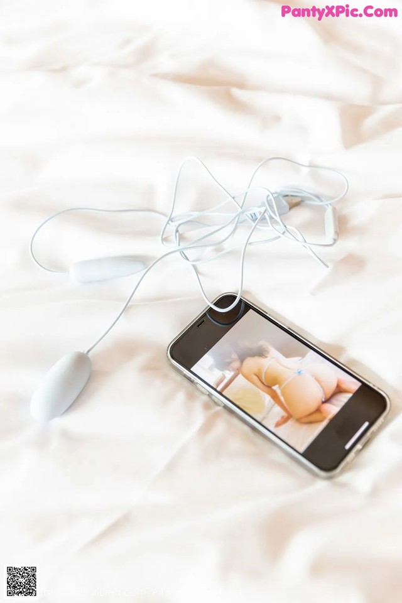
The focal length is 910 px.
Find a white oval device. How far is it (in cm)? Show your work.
Position in the image: (105, 268)
Endpoints: (69, 273), (144, 263)
Apparent size = √((144 - 69)² + (273 - 263)²) = 76 px
True size ≈ 5.5 cm
Distance = focal length × true size / apparent size = 910 × 5.5 / 76 = 65.9 cm
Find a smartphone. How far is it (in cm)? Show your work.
Position in the image: (280, 384)
Endpoints: (190, 325), (367, 440)
Apparent size = √((367 - 190)² + (440 - 325)²) = 211 px
True size ≈ 14.5 cm
Distance = focal length × true size / apparent size = 910 × 14.5 / 211 = 62.5 cm
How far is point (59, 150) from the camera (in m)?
0.71
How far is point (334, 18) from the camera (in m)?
0.75
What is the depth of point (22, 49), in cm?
75.4
